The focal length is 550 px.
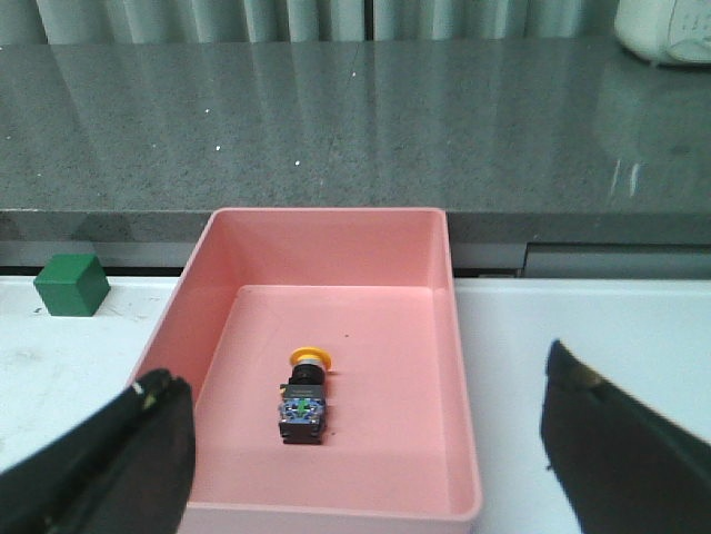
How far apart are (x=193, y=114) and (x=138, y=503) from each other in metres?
0.78

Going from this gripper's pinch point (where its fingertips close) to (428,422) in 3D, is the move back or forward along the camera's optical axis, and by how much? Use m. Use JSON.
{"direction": "forward", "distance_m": 0.354}

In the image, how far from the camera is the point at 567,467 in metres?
0.10

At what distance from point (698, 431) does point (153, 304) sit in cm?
53.8

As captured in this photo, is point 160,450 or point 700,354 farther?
point 700,354

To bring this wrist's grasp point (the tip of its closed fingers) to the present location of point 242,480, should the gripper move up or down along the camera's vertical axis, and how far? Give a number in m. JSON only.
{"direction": "down", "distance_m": 0.146}

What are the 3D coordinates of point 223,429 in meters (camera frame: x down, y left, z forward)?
(0.151, 0.110, 0.473)

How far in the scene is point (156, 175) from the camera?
657 mm

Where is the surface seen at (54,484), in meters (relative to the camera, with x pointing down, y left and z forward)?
(0.031, 0.040, 0.073)

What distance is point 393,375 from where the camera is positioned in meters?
0.51

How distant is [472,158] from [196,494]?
0.47 meters

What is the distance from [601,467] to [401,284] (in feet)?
1.69

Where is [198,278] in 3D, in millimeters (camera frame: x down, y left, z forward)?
(23, 144, 513)

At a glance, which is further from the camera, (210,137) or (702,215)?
(210,137)

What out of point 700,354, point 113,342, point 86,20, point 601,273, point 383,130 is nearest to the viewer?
point 700,354

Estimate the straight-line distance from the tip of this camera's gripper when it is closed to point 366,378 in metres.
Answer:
0.40

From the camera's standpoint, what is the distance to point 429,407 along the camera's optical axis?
19.00 inches

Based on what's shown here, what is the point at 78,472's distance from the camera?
3.03 inches

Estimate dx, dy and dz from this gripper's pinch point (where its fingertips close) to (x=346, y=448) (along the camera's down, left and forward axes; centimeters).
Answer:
(12.9, 0.8, 33.7)

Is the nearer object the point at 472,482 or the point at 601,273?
the point at 472,482

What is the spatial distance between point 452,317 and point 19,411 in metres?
0.40

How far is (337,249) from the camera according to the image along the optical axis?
1.912ft

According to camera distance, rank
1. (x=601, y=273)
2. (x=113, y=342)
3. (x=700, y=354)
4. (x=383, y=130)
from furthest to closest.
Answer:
(x=383, y=130), (x=601, y=273), (x=113, y=342), (x=700, y=354)

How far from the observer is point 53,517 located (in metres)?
0.07

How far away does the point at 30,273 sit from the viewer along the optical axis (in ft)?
2.21

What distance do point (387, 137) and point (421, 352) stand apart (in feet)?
1.02

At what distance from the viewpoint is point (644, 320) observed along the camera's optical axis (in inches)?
21.95
